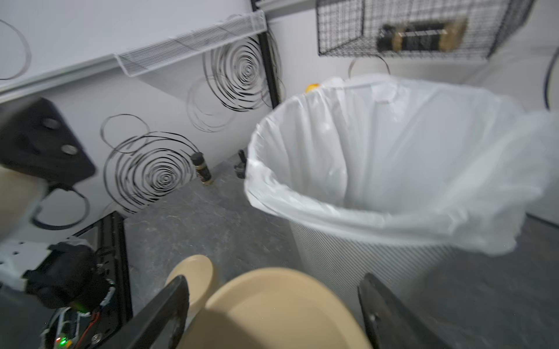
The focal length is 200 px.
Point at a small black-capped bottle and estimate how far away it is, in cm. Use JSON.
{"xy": [196, 158], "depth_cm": 62.5}
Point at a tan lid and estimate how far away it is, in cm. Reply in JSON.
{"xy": [196, 268], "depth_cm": 32.3}
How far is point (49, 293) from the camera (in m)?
0.34
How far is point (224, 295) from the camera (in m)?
0.10
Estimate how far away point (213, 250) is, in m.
0.48
